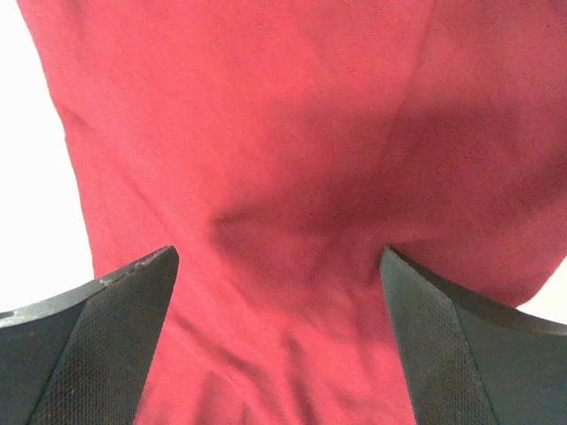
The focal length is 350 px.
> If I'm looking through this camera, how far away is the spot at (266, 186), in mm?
approx. 147 mm
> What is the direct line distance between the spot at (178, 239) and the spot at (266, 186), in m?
approx. 0.058 m
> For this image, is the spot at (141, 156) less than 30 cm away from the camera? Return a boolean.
true
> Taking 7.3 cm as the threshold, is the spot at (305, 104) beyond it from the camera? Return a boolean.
true
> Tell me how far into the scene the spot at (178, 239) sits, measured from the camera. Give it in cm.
approx. 17.3 cm
